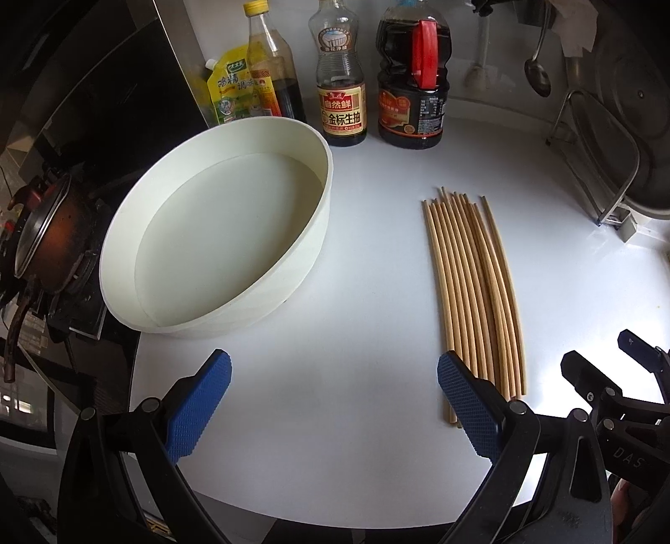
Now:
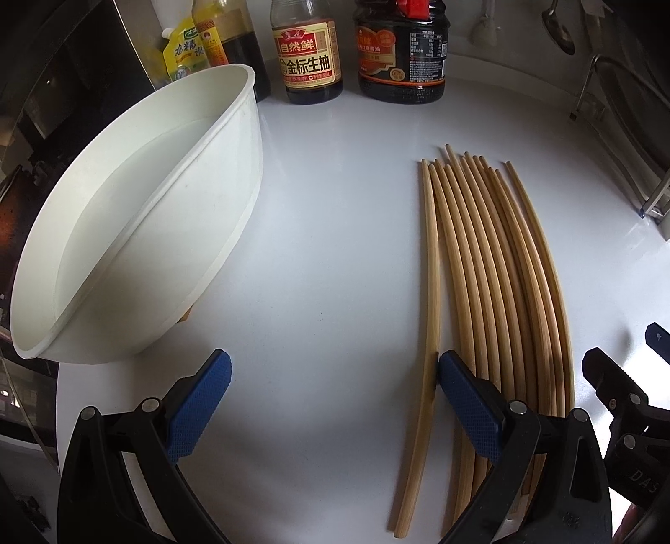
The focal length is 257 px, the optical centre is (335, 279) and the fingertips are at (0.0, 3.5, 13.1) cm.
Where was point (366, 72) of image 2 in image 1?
[385, 124]
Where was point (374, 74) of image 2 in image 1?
[392, 127]
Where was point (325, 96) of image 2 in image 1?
[355, 140]
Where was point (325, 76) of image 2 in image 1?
[356, 127]
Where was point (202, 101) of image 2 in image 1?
[262, 140]
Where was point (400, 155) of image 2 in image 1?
[408, 196]
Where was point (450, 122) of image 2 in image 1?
[446, 165]
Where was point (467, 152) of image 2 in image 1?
[456, 192]
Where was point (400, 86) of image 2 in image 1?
[410, 137]
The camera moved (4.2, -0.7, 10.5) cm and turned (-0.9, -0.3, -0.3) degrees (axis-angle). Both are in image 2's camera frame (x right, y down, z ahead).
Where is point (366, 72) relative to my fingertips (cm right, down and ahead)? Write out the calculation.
Match in image 1: (385, 124)
Lens distortion: too large to triangulate
Depth by eye ≈ 20.5 cm
Right of the camera ≈ 3.3 cm
Down from the camera ≈ -22.0 cm
From the fingertips = (right, down, depth) − fingertips = (3.3, -22.0, 20.5) − (0.0, 3.5, 13.1) = (3.3, -25.5, 7.4) cm
Between the fingers? no
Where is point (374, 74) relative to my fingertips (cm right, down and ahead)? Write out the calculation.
Match in image 1: (392, 127)
Lens distortion: too large to triangulate
Depth by eye ≈ 19.9 cm
Right of the camera ≈ 4.1 cm
Down from the camera ≈ -21.0 cm
From the fingertips = (right, down, depth) − fingertips = (4.1, -21.0, 19.9) − (0.0, 3.5, 13.1) = (4.1, -24.5, 6.8) cm
Between the fingers? no
